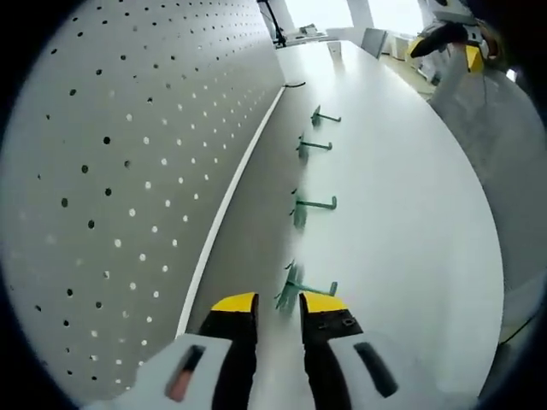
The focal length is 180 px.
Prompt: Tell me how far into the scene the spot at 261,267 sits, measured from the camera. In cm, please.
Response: 16.1 centimeters

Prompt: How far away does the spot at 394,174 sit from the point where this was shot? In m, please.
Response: 0.174 meters

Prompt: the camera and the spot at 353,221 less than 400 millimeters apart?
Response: yes

